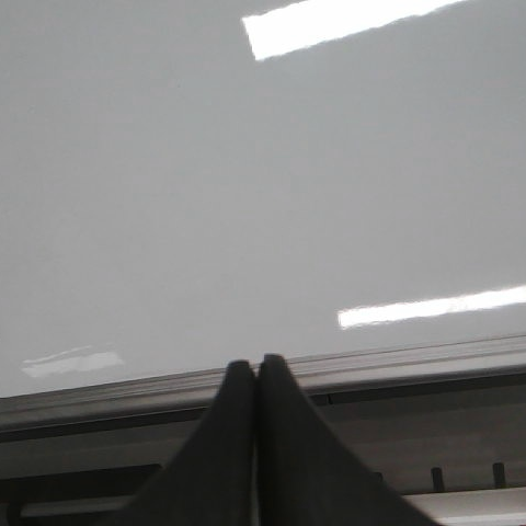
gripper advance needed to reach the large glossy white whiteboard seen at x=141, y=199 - 25 cm
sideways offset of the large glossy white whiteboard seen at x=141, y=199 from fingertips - Left by 8 cm
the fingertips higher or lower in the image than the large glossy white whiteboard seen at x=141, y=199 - Lower
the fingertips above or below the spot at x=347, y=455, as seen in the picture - Above
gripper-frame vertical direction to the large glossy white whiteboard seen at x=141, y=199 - Down
